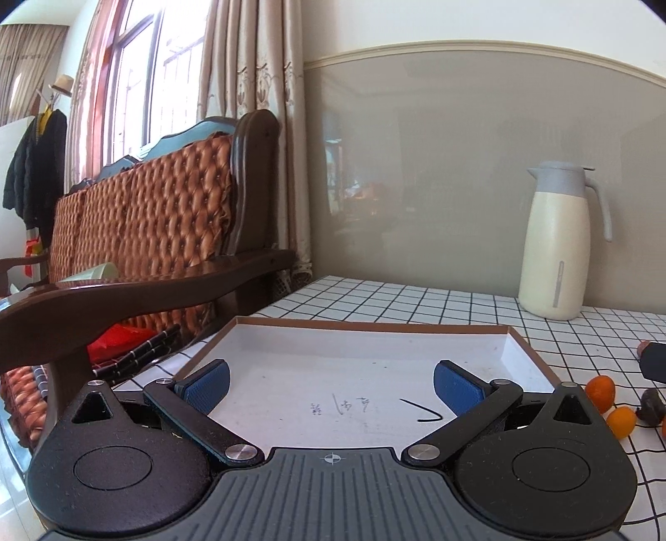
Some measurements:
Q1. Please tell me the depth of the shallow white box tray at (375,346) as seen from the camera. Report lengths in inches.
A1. 13.6 in

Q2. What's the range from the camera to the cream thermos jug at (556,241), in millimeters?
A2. 413 mm

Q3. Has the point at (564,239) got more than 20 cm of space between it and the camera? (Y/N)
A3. Y

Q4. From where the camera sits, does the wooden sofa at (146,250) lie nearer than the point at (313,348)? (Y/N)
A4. N

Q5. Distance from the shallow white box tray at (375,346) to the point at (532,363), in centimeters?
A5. 17.5 cm

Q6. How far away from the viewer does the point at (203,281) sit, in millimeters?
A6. 472 mm

